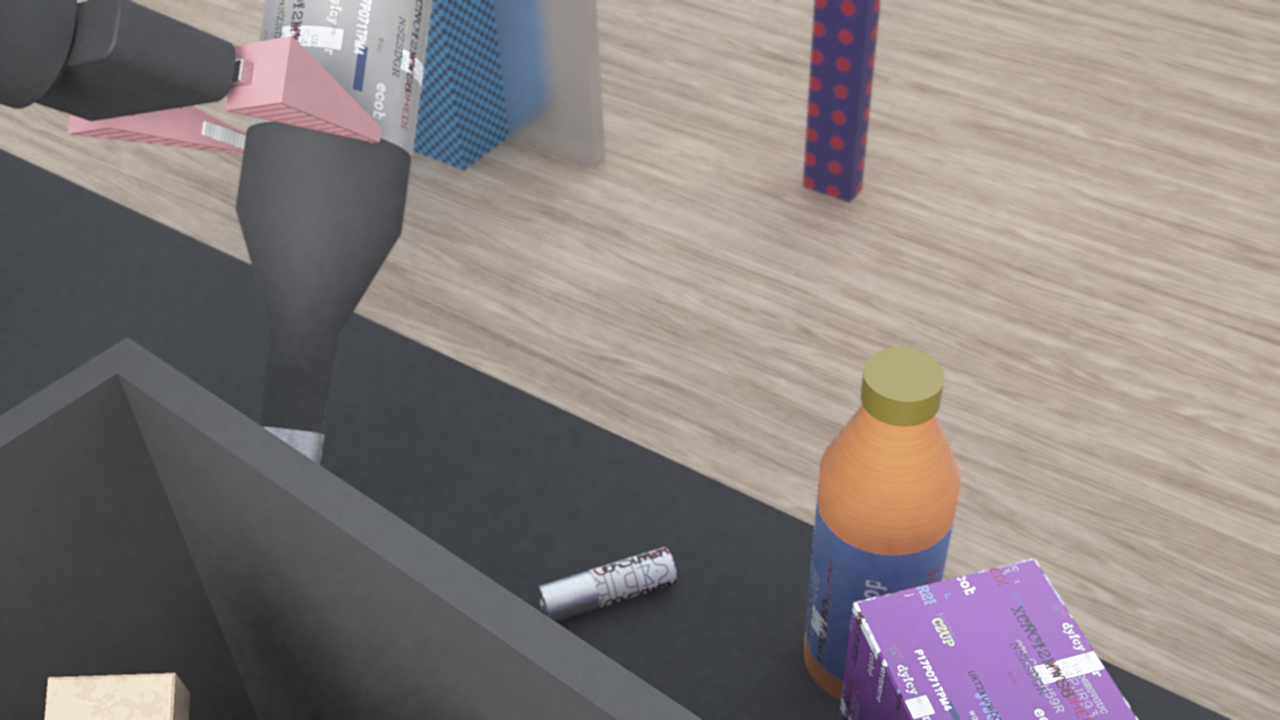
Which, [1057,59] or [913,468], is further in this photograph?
[1057,59]

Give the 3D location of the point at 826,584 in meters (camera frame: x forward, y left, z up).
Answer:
(0.546, -0.078, -0.094)

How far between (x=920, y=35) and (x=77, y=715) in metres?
2.599

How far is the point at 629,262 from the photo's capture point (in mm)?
2177

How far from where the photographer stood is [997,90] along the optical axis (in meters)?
2.548

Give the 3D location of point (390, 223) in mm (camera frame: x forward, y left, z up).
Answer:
(594, 114, 62)

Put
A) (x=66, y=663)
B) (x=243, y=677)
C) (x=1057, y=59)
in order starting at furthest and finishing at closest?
(x=1057, y=59) → (x=243, y=677) → (x=66, y=663)

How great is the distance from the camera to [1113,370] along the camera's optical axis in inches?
76.50

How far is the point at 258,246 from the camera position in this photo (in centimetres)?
58.2

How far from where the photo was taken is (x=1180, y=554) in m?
1.681

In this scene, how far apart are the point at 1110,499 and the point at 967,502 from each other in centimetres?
19.2

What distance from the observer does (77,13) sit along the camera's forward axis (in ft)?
1.581

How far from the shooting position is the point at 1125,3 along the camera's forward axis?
2.797 m

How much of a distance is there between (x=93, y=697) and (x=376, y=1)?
1.128ft

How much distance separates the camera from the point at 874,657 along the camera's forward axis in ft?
1.351

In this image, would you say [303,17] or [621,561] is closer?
[303,17]

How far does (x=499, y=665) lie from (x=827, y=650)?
0.807 ft

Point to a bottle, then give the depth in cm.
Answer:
(879, 504), 50.0 cm
